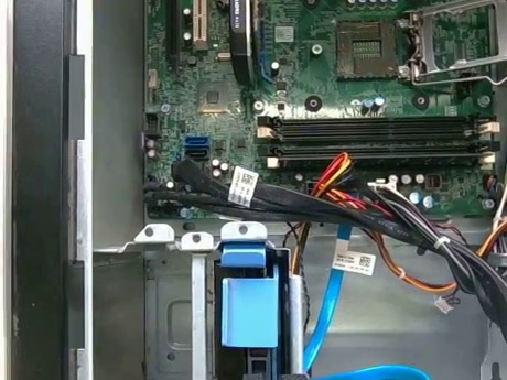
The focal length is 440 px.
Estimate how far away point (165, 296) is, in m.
0.324
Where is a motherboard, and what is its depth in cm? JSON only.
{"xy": [287, 63], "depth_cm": 31.2}
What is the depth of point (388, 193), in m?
0.269
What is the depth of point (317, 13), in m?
0.312
